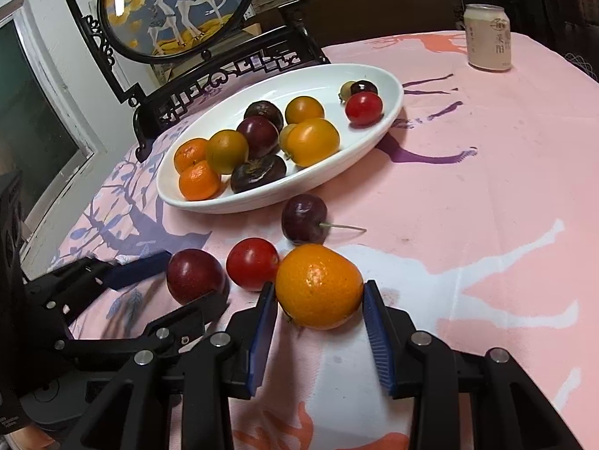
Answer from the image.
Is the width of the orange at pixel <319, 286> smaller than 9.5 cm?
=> Yes.
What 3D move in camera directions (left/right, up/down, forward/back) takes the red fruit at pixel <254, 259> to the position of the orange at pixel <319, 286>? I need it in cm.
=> 3.5 cm right, 0.6 cm down, 3.2 cm back.
